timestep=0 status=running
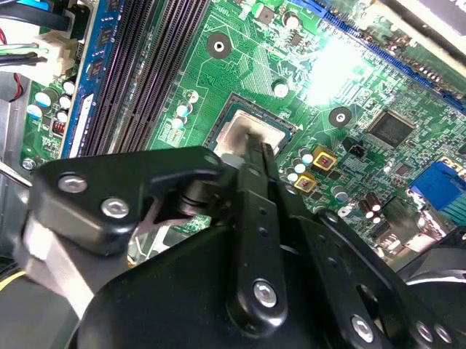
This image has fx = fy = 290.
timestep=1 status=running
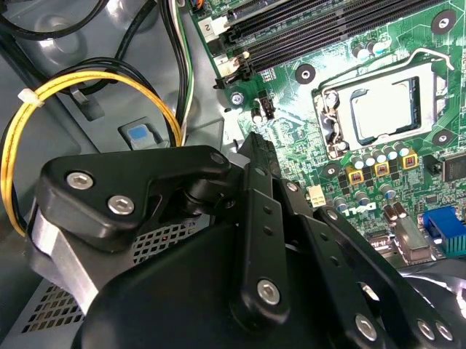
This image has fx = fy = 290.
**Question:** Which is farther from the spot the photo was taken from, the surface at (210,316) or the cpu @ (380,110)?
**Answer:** The cpu @ (380,110).

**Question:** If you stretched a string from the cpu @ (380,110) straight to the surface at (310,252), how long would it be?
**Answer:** ~12.8 centimeters.

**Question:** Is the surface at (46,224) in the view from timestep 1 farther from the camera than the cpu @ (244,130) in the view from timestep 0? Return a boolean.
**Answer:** False

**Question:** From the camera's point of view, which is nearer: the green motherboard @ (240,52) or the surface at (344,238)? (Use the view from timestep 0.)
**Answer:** The surface at (344,238).

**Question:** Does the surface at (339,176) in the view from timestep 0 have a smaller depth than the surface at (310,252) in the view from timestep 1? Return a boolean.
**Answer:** False

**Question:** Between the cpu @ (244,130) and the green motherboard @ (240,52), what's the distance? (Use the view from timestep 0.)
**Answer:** ~4.1 centimeters.

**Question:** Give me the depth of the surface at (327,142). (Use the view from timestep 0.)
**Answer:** ~16.9 centimeters.

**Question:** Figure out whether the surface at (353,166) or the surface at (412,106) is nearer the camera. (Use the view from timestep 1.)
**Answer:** The surface at (412,106).

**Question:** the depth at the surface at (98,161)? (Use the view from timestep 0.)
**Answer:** ~8.3 centimeters.

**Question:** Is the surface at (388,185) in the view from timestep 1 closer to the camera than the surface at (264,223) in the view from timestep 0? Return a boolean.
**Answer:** False

